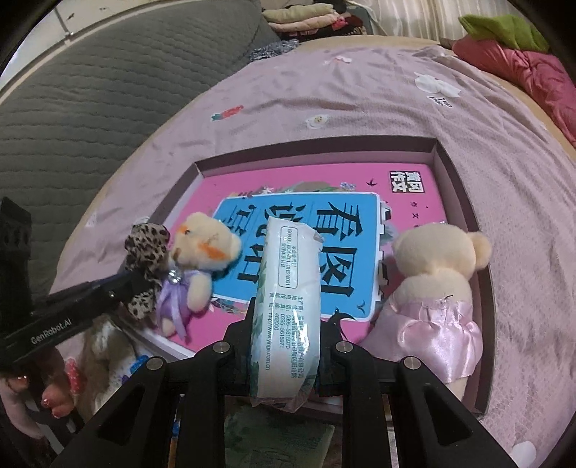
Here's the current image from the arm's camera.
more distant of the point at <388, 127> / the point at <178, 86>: the point at <178, 86>
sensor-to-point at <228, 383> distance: 0.063 m
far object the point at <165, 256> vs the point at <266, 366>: the point at <165, 256>
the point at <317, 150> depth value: 0.220 m
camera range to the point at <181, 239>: 0.159 m
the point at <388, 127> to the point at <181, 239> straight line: 0.259 m
